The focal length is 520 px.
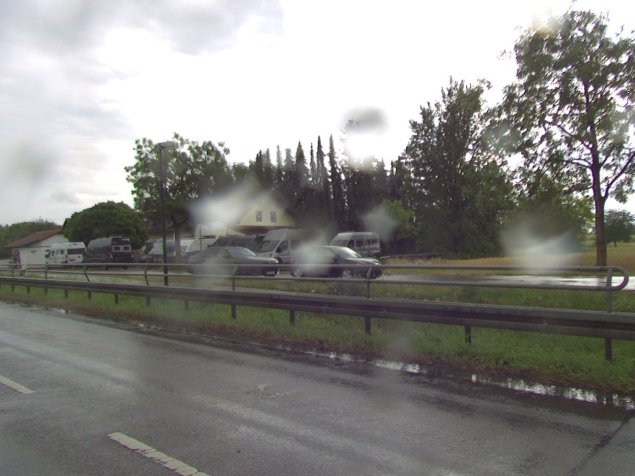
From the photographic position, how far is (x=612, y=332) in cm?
595

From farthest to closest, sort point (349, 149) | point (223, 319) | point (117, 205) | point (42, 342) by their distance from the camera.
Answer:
point (349, 149) > point (117, 205) > point (223, 319) > point (42, 342)

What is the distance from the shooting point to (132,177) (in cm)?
3800

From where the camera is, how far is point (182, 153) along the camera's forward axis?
4097 centimetres

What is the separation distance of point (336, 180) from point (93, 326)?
55.2 metres

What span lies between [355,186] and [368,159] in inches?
155

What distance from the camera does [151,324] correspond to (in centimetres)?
1283

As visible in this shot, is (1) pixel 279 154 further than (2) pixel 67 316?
Yes

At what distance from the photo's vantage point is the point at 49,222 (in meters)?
78.8

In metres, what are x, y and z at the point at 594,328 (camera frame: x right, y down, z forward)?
(3.37, 1.06, 6.13)

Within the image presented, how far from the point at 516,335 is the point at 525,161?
610 inches

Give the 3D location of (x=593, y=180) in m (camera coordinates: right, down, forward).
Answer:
(11.68, -2.37, 21.39)

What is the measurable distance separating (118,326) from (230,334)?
3278 millimetres

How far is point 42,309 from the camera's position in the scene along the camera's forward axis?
677 inches

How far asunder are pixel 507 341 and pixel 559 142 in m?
17.5

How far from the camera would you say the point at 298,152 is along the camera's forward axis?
232 ft

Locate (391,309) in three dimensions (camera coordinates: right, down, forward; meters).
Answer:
(1.21, 1.13, 8.32)

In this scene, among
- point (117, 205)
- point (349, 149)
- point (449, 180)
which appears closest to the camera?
point (449, 180)

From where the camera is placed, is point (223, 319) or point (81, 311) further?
point (81, 311)

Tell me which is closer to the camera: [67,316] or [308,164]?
[67,316]

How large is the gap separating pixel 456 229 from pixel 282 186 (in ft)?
131

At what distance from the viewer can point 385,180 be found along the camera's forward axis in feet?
244

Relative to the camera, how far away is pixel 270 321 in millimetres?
11120
